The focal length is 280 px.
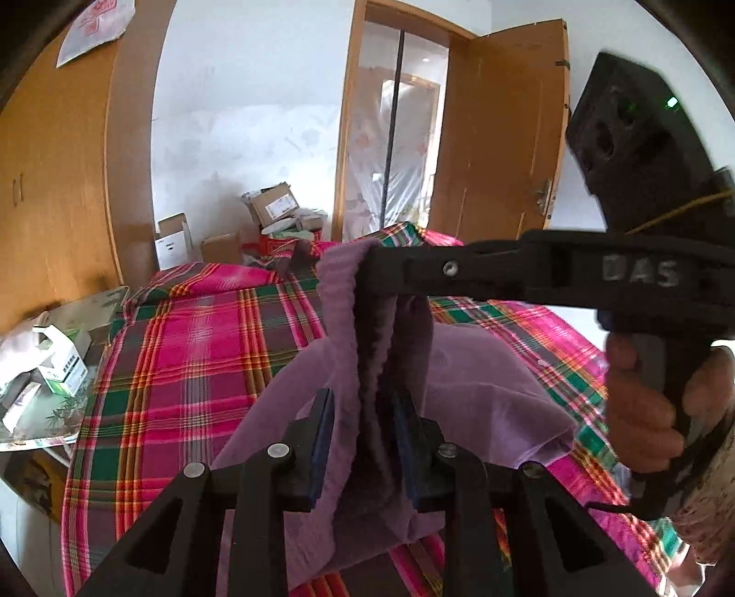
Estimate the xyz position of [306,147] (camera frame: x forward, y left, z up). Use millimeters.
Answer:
(1184, 290, 867)

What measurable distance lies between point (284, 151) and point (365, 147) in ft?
2.04

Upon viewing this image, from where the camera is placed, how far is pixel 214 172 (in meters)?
1.06

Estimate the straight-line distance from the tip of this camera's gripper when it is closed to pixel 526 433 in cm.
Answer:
15.9

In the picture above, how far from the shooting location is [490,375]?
0.24m

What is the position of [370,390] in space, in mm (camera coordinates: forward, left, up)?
(116, -3, -28)

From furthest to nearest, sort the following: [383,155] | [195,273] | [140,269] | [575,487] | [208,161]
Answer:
1. [383,155]
2. [208,161]
3. [140,269]
4. [195,273]
5. [575,487]

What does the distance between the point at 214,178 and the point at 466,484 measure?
4.771ft

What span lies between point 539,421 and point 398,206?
1942mm

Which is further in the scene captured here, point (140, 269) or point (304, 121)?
point (304, 121)

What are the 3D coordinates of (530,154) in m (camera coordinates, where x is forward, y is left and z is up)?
(1.001, -0.794, 0.808)

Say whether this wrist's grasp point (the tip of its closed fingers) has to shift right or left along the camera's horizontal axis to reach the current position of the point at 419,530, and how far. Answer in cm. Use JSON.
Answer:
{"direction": "right", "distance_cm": 3.1}

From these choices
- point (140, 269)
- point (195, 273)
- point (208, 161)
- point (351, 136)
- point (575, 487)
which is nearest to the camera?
point (575, 487)

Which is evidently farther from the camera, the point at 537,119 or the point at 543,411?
the point at 537,119

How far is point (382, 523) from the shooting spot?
13.2 centimetres

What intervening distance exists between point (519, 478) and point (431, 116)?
2200 mm

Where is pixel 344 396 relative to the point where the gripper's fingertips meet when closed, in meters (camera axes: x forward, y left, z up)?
(-0.017, 0.008, 0.004)

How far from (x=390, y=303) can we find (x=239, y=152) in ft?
4.53

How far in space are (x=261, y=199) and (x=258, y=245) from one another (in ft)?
0.88

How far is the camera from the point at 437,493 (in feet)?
0.20

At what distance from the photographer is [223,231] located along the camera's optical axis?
1.24 meters

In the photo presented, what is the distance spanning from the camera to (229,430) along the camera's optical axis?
0.22m

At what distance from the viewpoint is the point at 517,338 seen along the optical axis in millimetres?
387

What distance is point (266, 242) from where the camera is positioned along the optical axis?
1.16 meters

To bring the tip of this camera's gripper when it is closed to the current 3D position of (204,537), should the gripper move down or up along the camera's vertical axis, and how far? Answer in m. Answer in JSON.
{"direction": "down", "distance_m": 0.019}

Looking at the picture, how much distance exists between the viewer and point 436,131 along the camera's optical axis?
5.427ft

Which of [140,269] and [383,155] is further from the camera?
[383,155]
